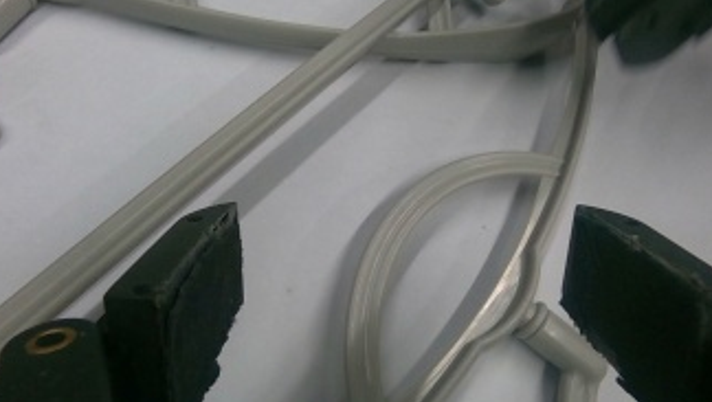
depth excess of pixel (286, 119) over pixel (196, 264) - 0.10 m
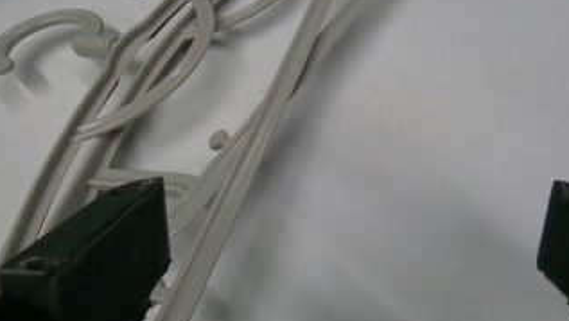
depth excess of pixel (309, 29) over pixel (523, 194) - 0.04 m
